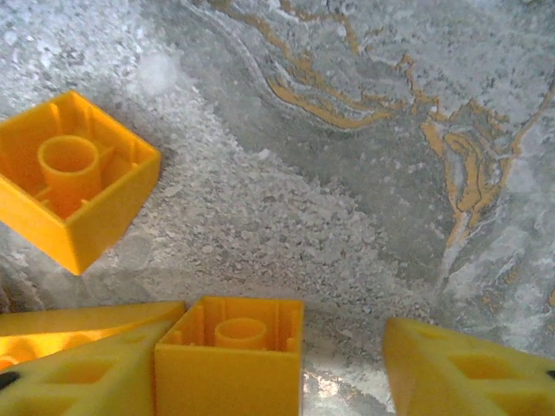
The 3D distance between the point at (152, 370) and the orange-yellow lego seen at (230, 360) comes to 2.1cm.
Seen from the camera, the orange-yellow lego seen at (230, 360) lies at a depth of 6.8cm.
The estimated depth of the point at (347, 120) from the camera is 9.4cm.
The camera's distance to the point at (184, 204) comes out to 10.2cm.
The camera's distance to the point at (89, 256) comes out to 9.0cm.
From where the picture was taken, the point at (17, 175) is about 8.2cm away.
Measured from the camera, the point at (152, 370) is 7.5cm away.
